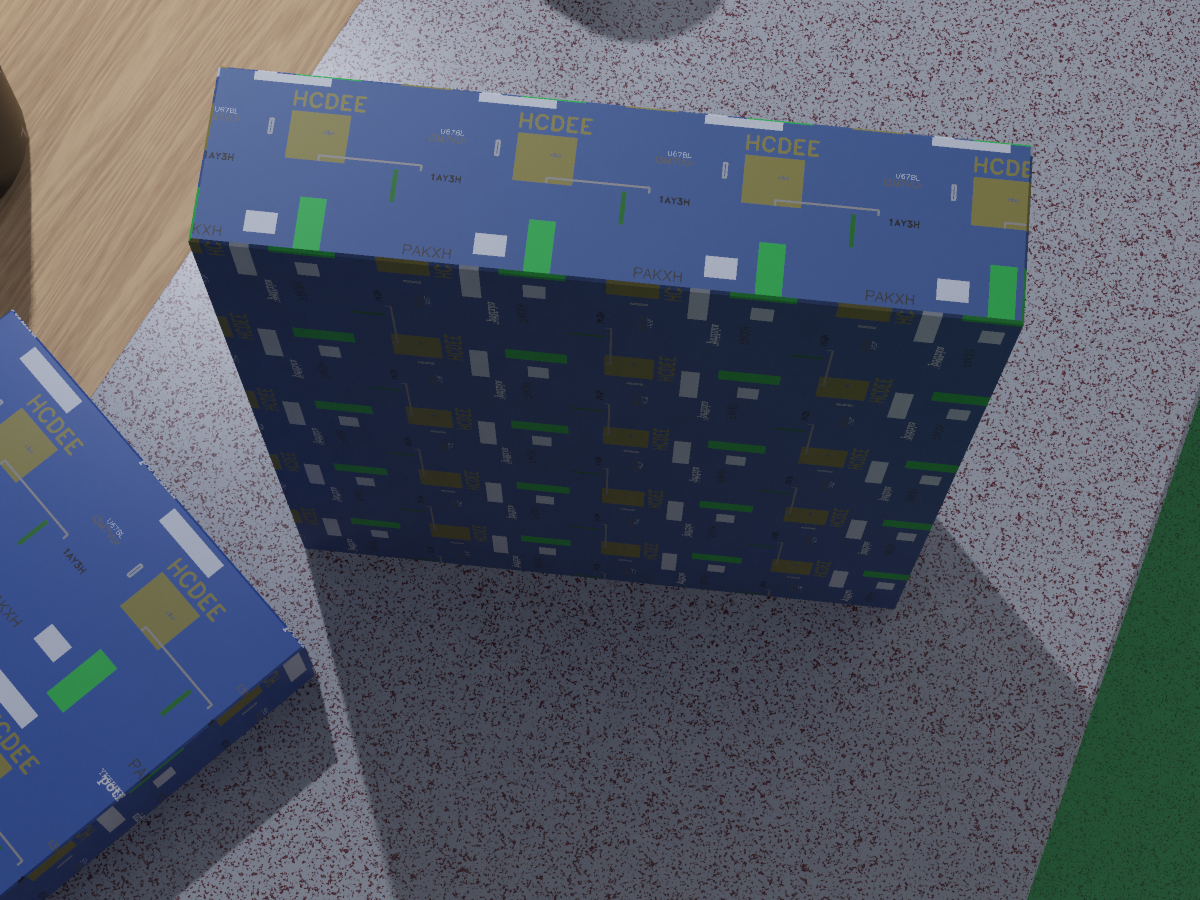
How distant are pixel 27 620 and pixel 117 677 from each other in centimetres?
3.9

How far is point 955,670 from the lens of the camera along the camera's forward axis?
0.91 m

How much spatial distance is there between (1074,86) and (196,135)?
1.147ft

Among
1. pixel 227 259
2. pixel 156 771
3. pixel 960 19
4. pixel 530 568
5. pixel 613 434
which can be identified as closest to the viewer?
pixel 227 259

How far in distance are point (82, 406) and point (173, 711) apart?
119 mm

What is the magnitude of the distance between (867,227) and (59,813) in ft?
1.21

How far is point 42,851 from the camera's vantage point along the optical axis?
0.84m

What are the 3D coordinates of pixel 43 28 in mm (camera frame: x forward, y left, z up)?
(988, 223, 169)

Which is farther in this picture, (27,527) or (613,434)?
(27,527)

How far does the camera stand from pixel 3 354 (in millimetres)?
898

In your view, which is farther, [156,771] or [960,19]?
[960,19]

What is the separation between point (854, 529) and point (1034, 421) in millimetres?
143

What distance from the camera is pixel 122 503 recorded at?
0.88m

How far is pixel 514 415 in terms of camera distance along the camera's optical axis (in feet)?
2.47

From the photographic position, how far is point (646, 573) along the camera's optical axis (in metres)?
0.90

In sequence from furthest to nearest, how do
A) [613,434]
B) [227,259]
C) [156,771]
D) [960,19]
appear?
1. [960,19]
2. [156,771]
3. [613,434]
4. [227,259]

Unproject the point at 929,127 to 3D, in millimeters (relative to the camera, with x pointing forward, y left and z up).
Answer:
(976, -131, 128)

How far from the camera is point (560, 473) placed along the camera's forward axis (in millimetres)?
801

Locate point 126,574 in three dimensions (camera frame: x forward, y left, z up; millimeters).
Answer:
(871, 168, -44)

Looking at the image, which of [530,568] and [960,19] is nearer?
[530,568]

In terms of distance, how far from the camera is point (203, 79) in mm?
981

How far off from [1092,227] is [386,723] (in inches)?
13.19

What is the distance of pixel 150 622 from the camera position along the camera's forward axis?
866 mm
